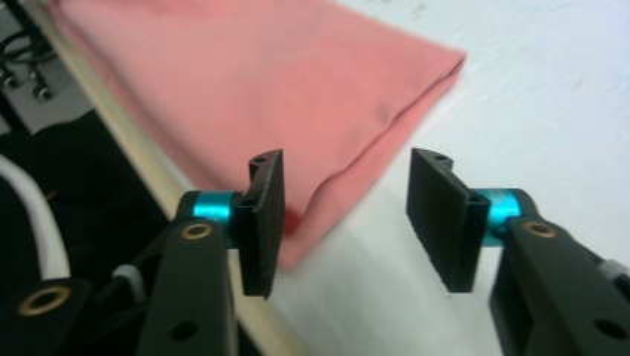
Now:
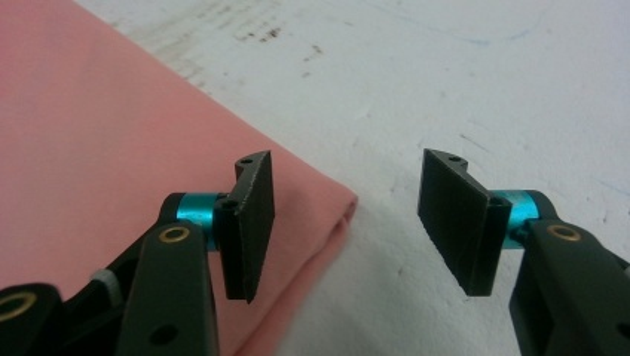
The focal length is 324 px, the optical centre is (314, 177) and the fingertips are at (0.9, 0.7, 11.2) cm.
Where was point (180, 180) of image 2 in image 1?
[369, 34]
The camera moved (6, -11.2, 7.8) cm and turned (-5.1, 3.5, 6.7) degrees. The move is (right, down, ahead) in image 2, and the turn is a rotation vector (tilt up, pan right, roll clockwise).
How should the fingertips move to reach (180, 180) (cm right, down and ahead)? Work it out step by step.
Same point in image 1: (369, 34)
Lens distortion: small
Corrected for the turn = (369, 34) rotated by (5.1, -3.5, -6.7) degrees = (332, -5)
Parallax in y = -5 - 180 = -185 px
Pixels from centre = -5 - 177 = -182 px
Depth = (focal length × move down - pixels from centre × move ahead) / parallax = (324 × (-11.2) - (-182) × 7.8) / (-185) = (-3628.8 - (-1419.6)) / (-185) = -2209.2 / (-185) = 11.9 cm
Right of the camera = (x - centre x) × depth / focal length = (180 - 314) × 11.9 / 324 = -4.9 cm
Down from the camera = (y - centre y) × depth / focal length = (180 - 177) × 11.9 / 324 = 0.1 cm
Offset = (right, down, depth) - fingertips = (-4.9, 0.1, 11.9) - (0.9, 0.7, 11.2) = (-5.8, -0.6, 0.7) cm
If I closed now, would that point be between the fingertips? no
